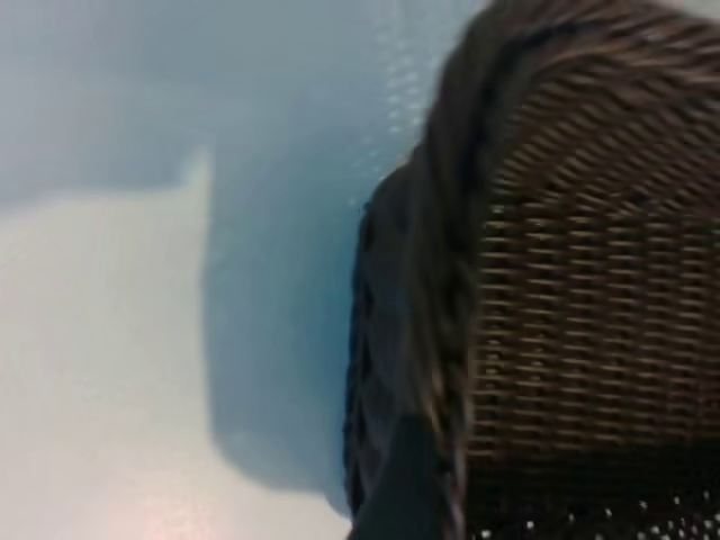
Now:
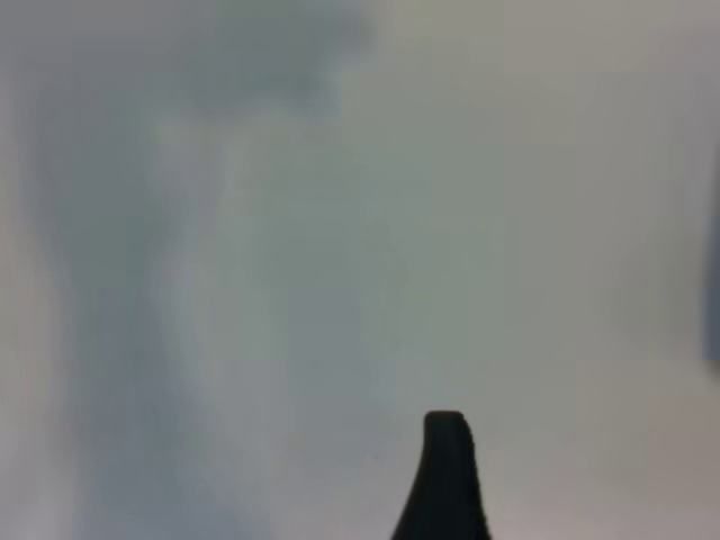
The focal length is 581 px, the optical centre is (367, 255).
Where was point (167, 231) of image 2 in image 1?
out of view
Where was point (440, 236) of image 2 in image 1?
out of view
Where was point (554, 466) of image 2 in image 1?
out of view
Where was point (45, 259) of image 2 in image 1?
out of view
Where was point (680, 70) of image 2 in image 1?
out of view
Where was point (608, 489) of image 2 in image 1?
out of view
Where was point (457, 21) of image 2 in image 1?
out of view
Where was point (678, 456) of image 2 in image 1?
out of view
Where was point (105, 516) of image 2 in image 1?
out of view
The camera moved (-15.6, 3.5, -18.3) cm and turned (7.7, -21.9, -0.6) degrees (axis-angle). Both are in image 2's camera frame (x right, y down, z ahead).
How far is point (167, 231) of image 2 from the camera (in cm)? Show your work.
Same point in image 1: out of view, so can't triangulate
Depth ≈ 38.2 cm
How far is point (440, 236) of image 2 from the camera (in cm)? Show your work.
Same point in image 1: out of view, so can't triangulate
Depth ≈ 39.5 cm
